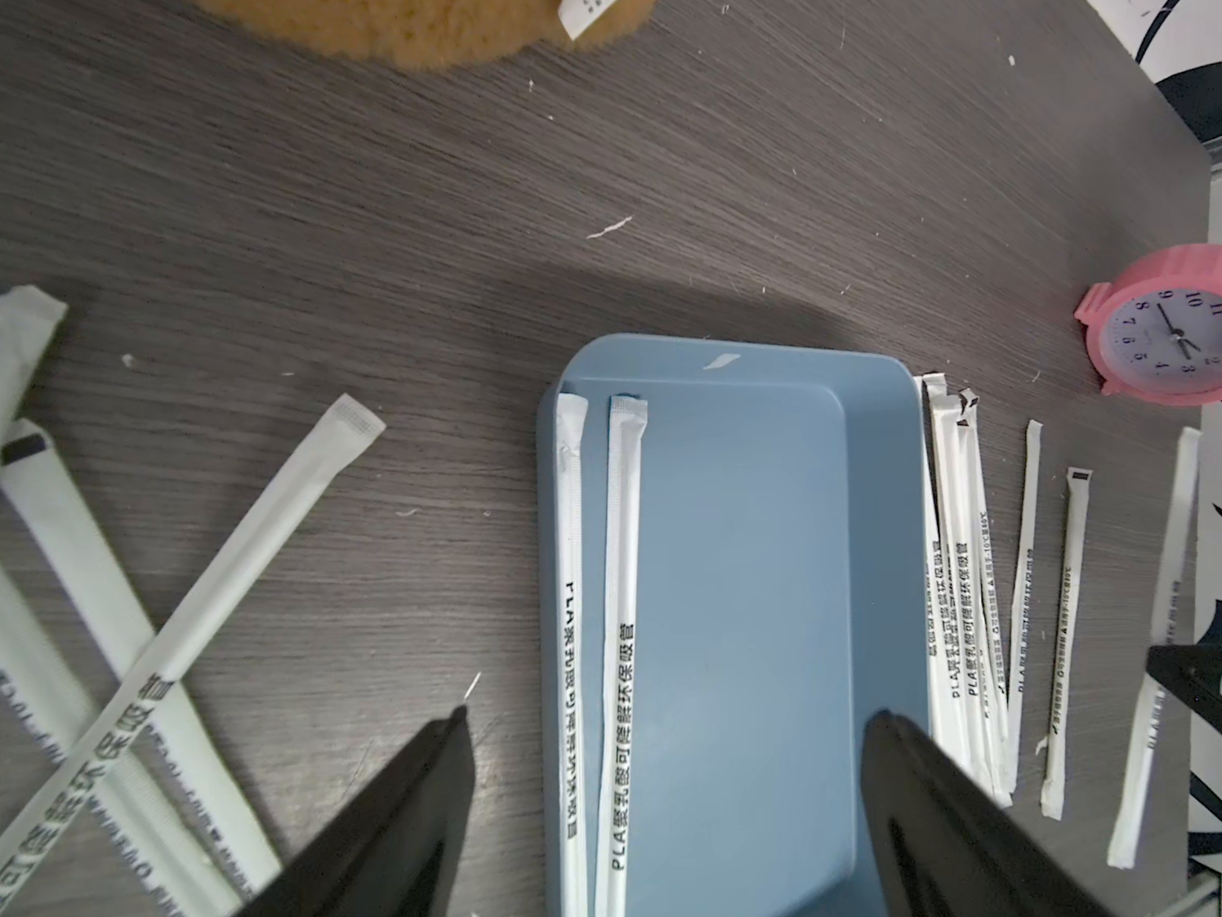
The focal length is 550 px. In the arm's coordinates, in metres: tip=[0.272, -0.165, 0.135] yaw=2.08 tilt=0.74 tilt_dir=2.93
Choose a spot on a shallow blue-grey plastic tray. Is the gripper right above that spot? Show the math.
Shallow blue-grey plastic tray: at (782, 588)
Where the gripper would land: (477, 613)
Gap right in the picture: about 0.141 m
Gap up in the picture: about -0.003 m
Picture right, in the arm's axes = (cos(yaw), sin(yaw)) = (cos(2.08), sin(2.08)) = (-0.487, 0.873)
Picture up, in the arm's axes = (-sin(yaw), cos(yaw)) = (-0.873, -0.487)
Move = gap right * picture right + gap up * picture up = 0.141 * (-0.487, 0.873) + (-0.003) * (-0.873, -0.487) = (-0.066, 0.125) m
Goal = tip + move = (0.272, -0.165) + (-0.066, 0.125) = (0.206, -0.040) m
Distance to move = sqrt((-0.066)^2 + 0.125^2) = 0.141 m
Lined up (within 0.02 m)? 0.141 >= 0.02, so no
